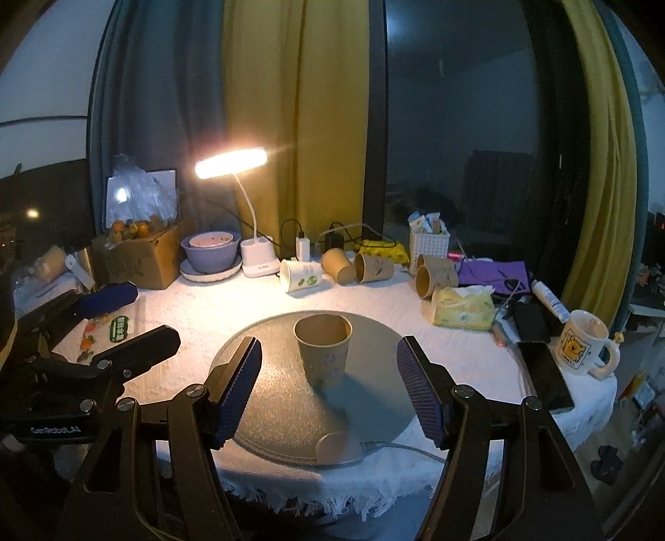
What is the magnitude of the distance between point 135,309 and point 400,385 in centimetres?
55.2

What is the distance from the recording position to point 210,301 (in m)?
0.526

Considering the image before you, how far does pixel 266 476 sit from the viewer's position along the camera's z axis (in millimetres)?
202

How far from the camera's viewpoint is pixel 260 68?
1.505ft

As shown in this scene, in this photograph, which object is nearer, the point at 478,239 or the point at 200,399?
the point at 200,399

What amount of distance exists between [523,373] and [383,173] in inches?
24.30

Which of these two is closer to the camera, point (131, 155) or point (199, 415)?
point (199, 415)

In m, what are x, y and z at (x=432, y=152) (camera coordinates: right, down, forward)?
(0.335, -0.393, 0.726)

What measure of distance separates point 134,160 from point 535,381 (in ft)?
3.539

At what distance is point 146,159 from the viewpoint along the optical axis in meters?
0.572

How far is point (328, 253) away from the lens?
0.649 m

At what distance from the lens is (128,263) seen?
501 millimetres

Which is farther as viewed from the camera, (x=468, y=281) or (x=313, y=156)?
(x=313, y=156)

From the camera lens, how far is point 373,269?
601mm

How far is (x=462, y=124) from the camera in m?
0.707

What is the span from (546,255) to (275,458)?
119.5 cm

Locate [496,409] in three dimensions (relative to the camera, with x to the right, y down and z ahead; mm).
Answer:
(58, 47, 65)
